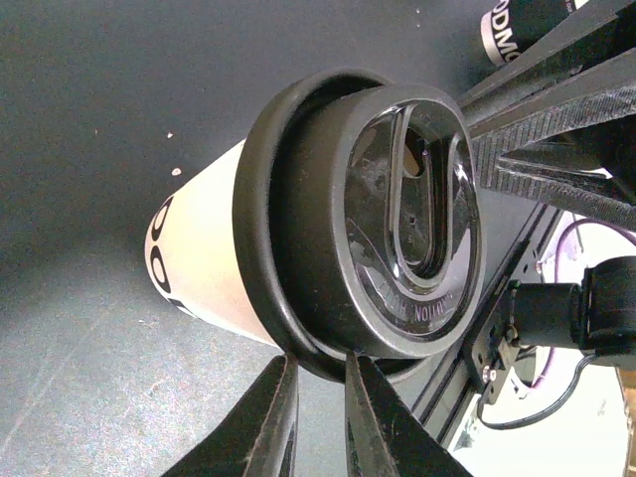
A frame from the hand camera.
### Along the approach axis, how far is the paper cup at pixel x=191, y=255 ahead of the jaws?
Approximately 3.3 cm.

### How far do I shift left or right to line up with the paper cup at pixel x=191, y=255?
4.0 cm left.

